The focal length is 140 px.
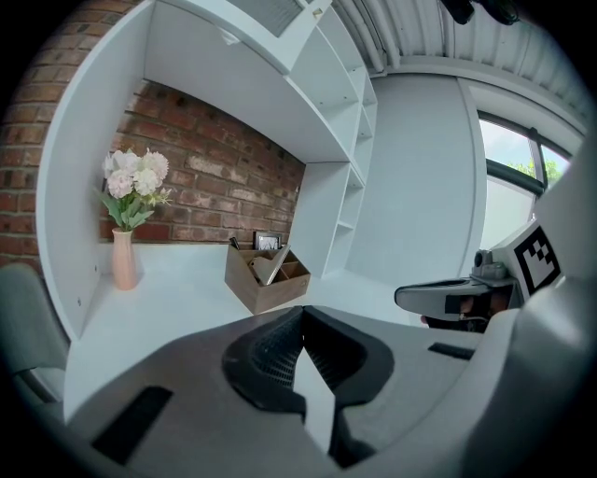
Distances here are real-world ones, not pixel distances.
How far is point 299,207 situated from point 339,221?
0.20 metres

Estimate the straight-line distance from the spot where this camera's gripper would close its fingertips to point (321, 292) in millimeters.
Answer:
394

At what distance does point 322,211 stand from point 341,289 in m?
0.34

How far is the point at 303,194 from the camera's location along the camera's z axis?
0.66 m

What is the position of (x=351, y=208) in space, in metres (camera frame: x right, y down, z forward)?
(0.300, -0.172, 0.787)

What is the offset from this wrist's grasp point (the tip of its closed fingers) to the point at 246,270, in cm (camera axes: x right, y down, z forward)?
(-12.8, 2.0, 19.5)

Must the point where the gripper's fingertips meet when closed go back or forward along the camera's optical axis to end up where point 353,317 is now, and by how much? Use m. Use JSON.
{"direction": "back", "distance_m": 0.032}

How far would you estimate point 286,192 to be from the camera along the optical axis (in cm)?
72.5

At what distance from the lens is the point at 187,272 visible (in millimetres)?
350

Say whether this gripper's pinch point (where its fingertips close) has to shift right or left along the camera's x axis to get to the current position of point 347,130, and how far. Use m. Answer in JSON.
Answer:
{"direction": "right", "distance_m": 0.201}

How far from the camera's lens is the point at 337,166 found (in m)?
0.56

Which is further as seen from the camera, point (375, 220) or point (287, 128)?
point (375, 220)

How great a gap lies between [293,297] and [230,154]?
0.54 metres

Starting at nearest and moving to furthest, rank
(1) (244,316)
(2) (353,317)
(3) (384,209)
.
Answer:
(2) (353,317)
(1) (244,316)
(3) (384,209)

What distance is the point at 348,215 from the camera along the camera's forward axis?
79.4 centimetres

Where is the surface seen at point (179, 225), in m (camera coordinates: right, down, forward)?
(-0.396, -0.042, 0.383)

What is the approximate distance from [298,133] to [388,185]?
58.9 centimetres

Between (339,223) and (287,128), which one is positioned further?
(339,223)

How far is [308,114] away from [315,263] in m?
0.54

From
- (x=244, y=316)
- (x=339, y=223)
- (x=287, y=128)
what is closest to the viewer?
(x=244, y=316)

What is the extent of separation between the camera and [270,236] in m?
0.47

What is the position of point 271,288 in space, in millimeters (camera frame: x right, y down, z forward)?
(-62, 113, 304)

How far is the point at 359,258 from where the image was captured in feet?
2.57

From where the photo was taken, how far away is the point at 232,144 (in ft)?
1.44

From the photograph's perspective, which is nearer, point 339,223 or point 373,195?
point 339,223

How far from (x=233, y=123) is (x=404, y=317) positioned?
0.95m

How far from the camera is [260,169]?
56.5 cm
